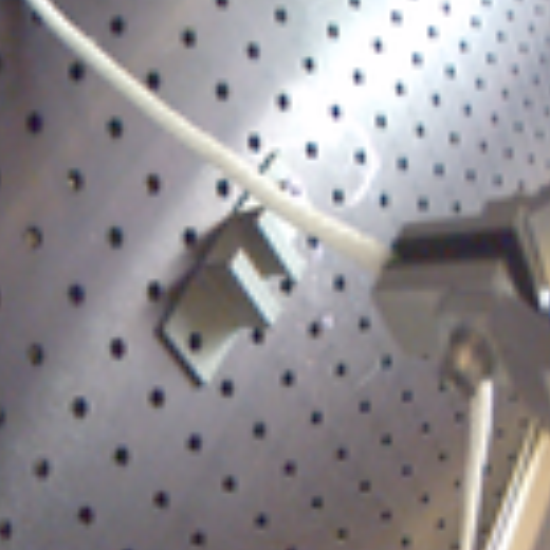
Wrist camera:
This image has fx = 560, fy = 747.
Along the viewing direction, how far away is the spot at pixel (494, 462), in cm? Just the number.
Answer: 37.5
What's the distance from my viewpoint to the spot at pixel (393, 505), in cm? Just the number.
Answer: 31.6
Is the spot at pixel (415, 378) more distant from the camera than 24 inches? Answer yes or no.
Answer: No
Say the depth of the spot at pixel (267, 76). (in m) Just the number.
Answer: 0.267
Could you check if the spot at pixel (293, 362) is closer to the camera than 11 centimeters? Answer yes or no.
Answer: No
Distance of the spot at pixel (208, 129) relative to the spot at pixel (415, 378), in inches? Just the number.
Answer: 6.6
